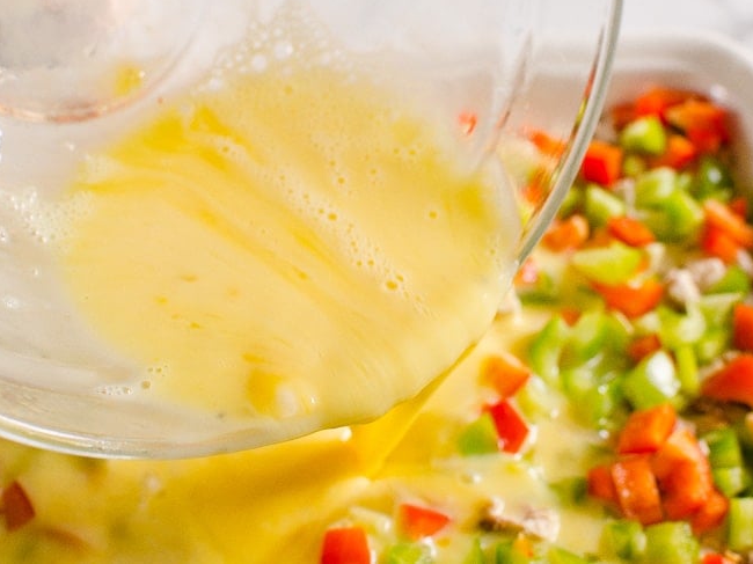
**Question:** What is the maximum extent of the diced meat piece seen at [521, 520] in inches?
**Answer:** 0.6 inches

